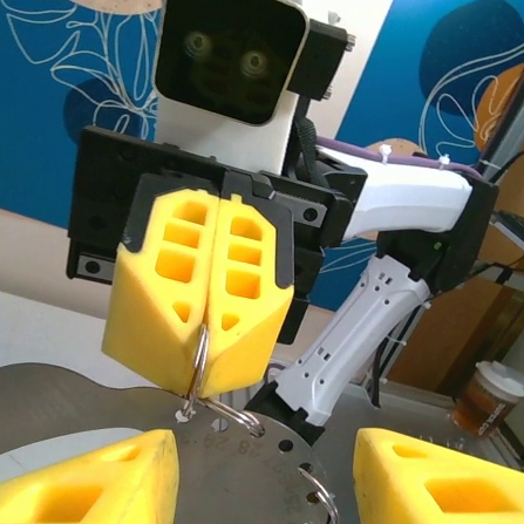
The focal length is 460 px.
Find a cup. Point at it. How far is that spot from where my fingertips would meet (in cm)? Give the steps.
Where the fingertips would meet: pixel (266, 452), depth ≈ 9.4 cm
Cup: pixel (496, 387), depth ≈ 82.6 cm
Forward = object depth − fingertip depth = 82.6 − 9.4 = 73.2 cm
Right of the fingertips ≈ 42.7 cm
Down from the fingertips ≈ 15.8 cm
Distance = √(forward² + right² + down²) = √(73.2² + 42.7² + 15.8²) = 86.2 cm
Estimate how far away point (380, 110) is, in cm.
69.0
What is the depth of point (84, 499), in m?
0.072
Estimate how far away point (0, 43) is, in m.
0.622
